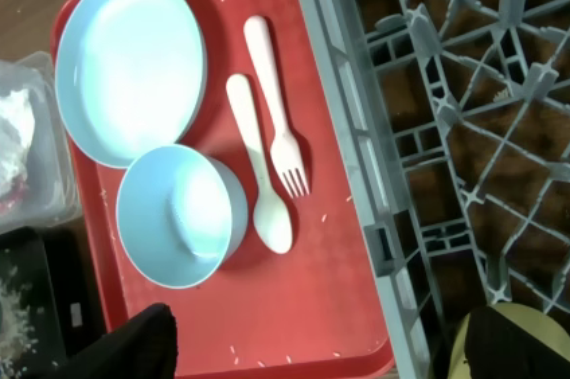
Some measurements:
Could you tell me how far to the left or right the grey rack at (553, 191) is from the fingers in centimeters? Answer: 15.7 centimetres right
How far ahead of the fingertips is the grey rack at (553, 191), measured along the gripper's pointing direction in centimeters? Answer: Roughly 19.0 centimetres
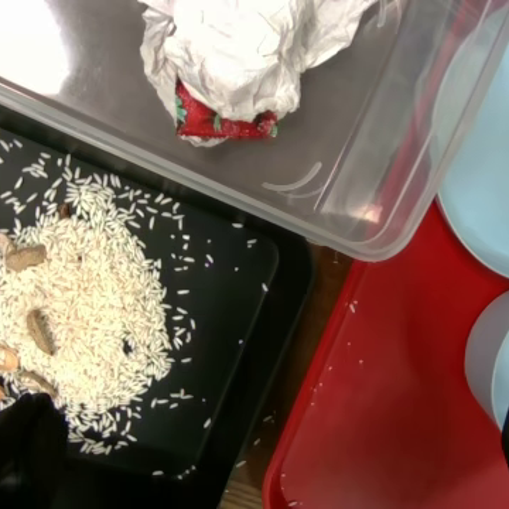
Could you tell me how far to the left or right the red tray at (389, 446) is from the fingers in centimeters? Answer: 7.4 centimetres right
How far ahead of the fingertips is the black tray at (245, 317), measured along the gripper's pointing direction in centimeters? Answer: Roughly 17.0 centimetres
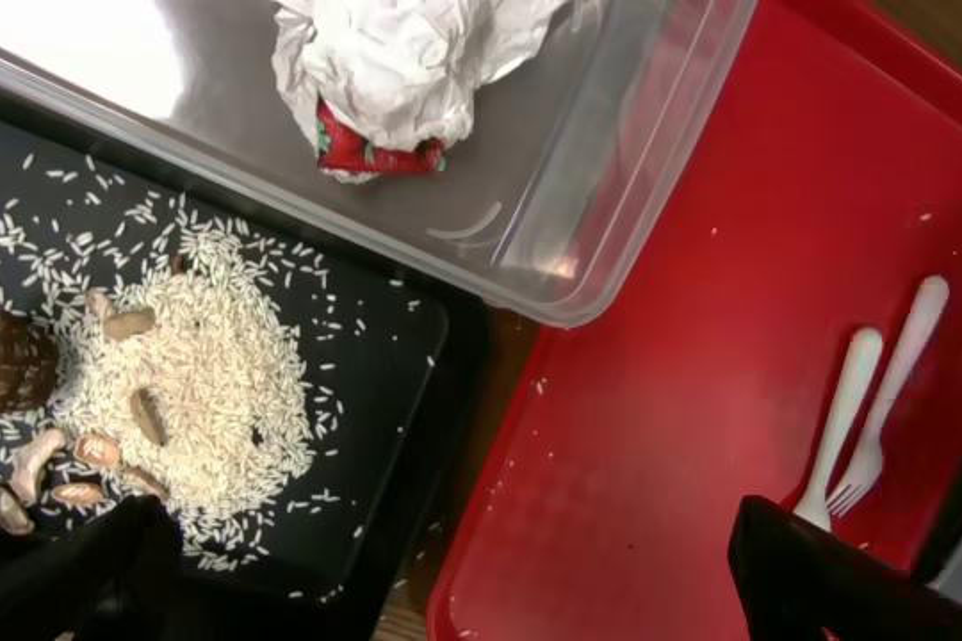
Could you tell me how far to the left or right the white fork at (864, 470) is from the fingers in centimeters? Answer: 24.9 centimetres right
How far ahead of the fingertips is the red tray at (848, 194), measured along the gripper's pointing direction in centimeters? Answer: Roughly 25.8 centimetres
